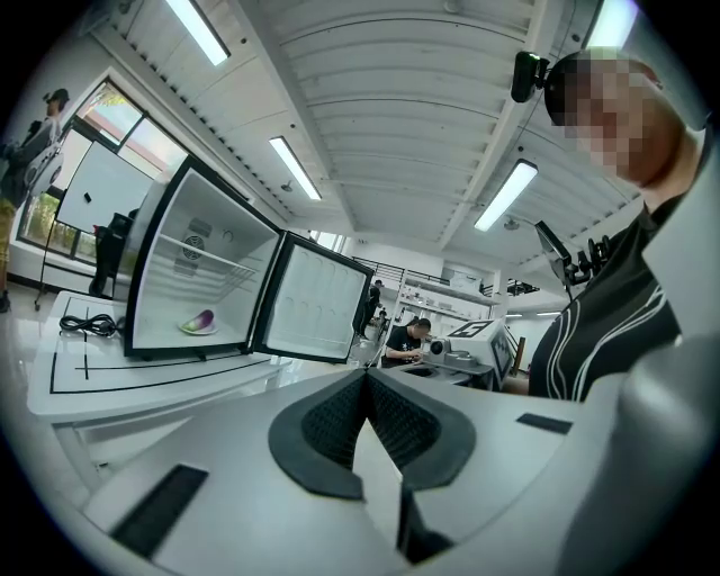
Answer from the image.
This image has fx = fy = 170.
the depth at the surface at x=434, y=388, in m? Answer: I'd estimate 0.073 metres.
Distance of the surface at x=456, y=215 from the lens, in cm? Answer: 228.5 centimetres from the camera.
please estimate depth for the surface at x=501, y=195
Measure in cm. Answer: I'd say 133.0 centimetres.
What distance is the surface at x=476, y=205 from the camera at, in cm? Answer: Its depth is about 188.9 centimetres.
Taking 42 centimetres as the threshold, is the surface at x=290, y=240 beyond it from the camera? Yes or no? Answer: yes
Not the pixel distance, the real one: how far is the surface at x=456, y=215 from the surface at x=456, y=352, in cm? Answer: Approximately 272.2 centimetres.
